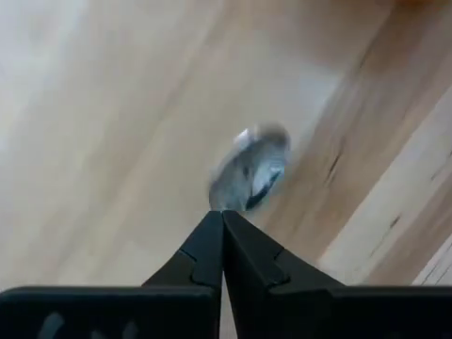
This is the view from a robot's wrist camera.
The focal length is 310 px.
Input: tool tip to the spoon, in tool frame
Output: Getting the fingertips onto the spoon requires moving 0.018 meters right, 0.002 meters up and 0.053 meters forward.
